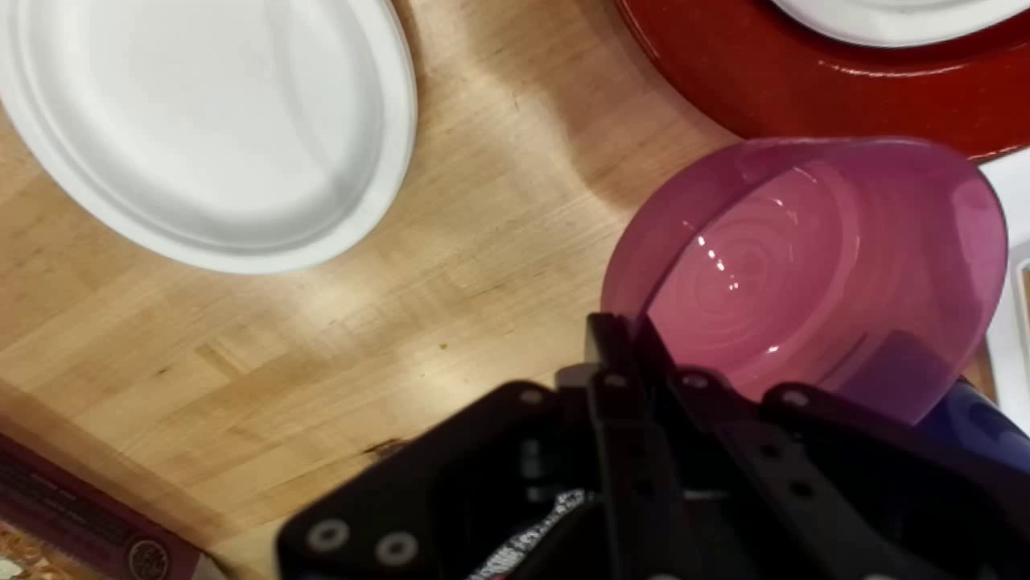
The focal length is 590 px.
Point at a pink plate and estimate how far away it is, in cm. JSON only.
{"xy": [805, 266], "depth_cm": 20.1}
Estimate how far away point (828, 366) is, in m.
0.21
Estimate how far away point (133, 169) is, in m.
0.24
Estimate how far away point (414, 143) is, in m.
0.24
